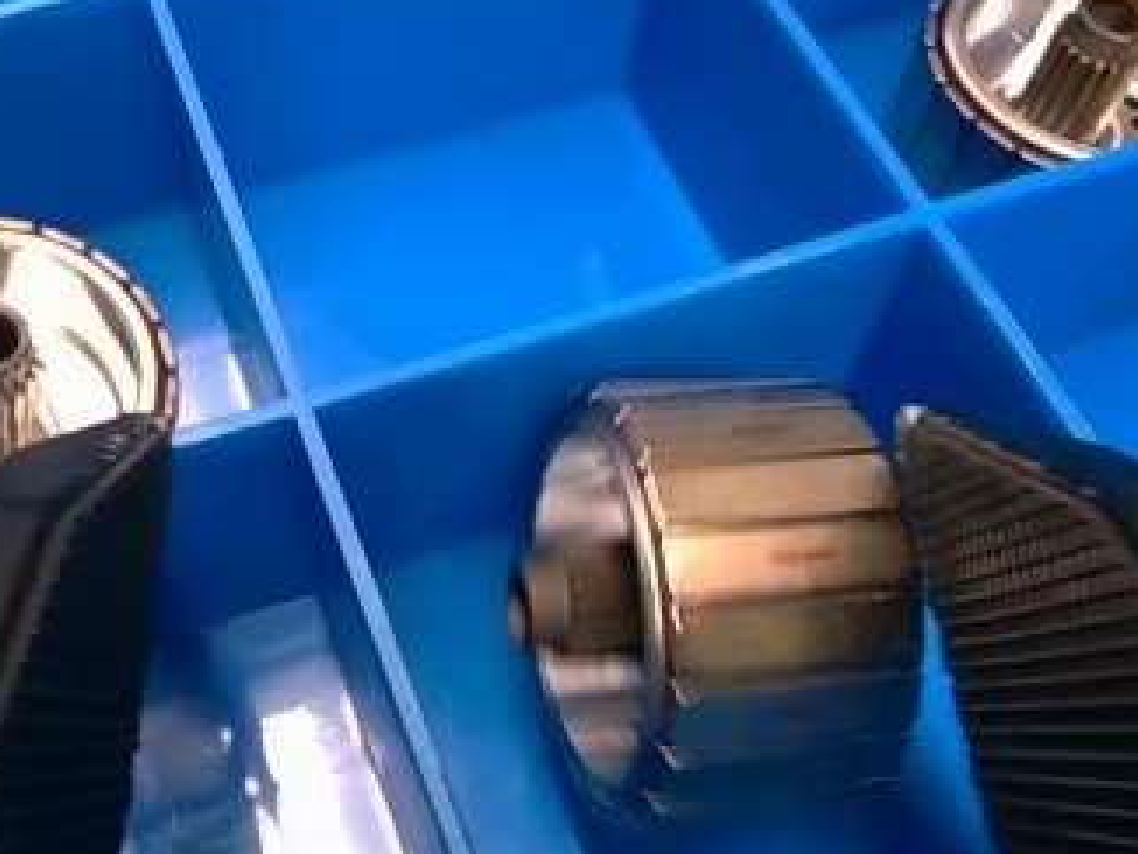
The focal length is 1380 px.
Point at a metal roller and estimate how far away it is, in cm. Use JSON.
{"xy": [719, 614], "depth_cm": 10.1}
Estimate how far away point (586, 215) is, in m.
0.165
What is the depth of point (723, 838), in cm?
12.1
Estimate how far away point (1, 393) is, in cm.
11.9
